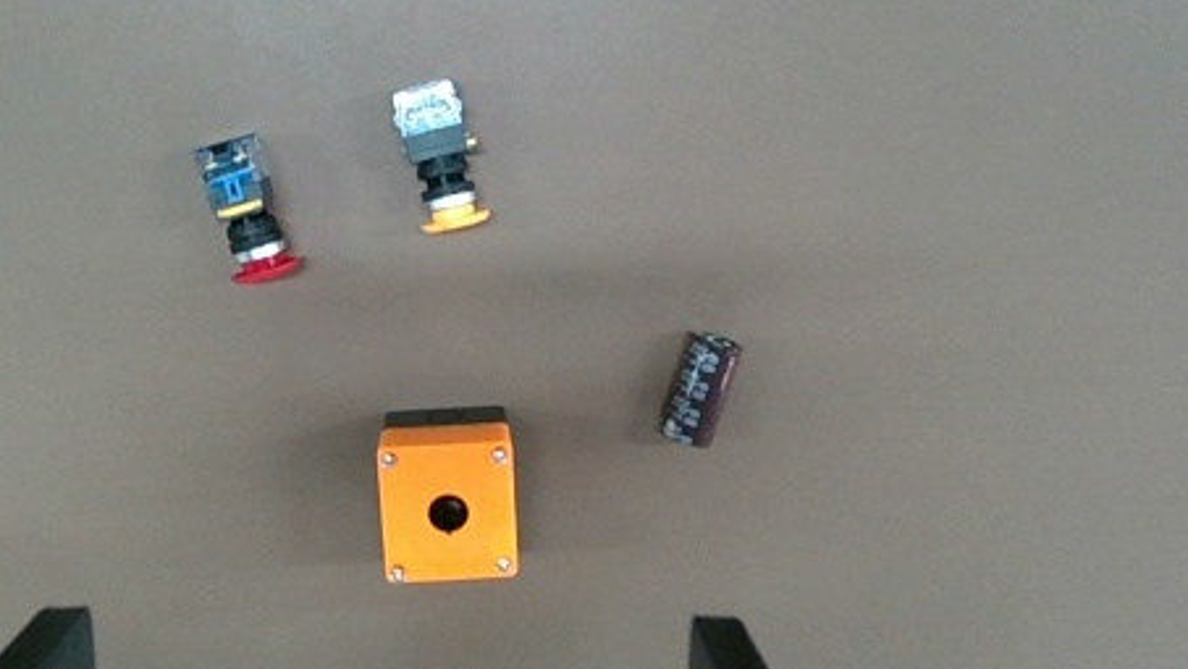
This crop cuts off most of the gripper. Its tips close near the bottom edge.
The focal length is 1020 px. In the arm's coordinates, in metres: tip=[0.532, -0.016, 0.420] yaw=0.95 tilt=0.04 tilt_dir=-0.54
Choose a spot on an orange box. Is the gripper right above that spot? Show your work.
Orange box: at (447, 457)
Spot straight below the gripper: (439, 259)
Gap right in the image ≈ 0.003 m
Gap up in the image ≈ -0.099 m
Image right, in the arm's axes = (cos(yaw), sin(yaw)) = (cos(0.95), sin(0.95)) = (0.582, 0.813)
Image up, in the arm's axes = (-sin(yaw), cos(yaw)) = (-0.813, 0.582)
Move = gap right × image right + gap up × image up = 0.003 × (0.582, 0.813) + (-0.099) × (-0.813, 0.582) = (0.082, -0.055) m
Goal = tip + move = (0.532, -0.016) + (0.082, -0.055) = (0.614, -0.071) m
Distance to move = √(0.082² + (-0.055)²) = 0.099 m
Lined up (within 0.02 m)? 0.099 ≥ 0.02, so no
